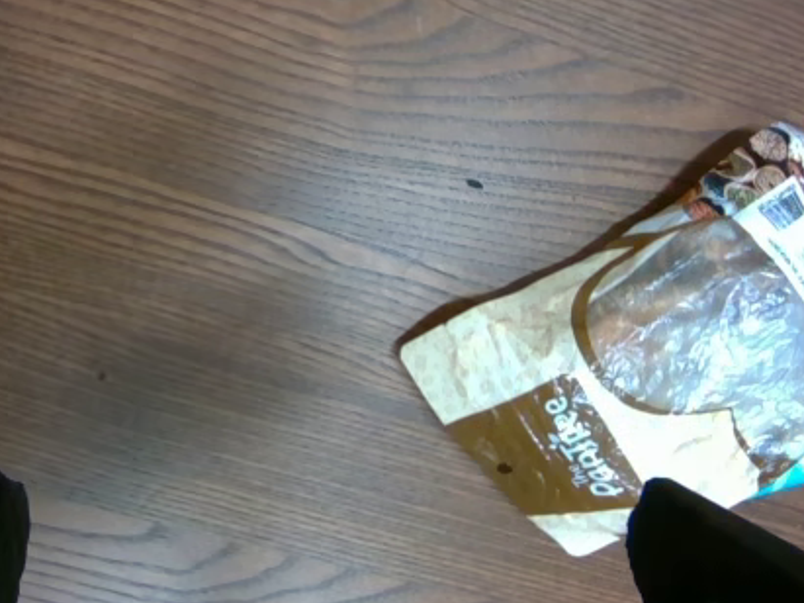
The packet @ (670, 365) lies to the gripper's right.
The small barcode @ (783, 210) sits 29 cm from the gripper's fingertips.
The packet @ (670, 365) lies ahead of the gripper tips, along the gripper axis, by 17 cm.
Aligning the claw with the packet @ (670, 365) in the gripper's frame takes 15 cm right and 8 cm down.
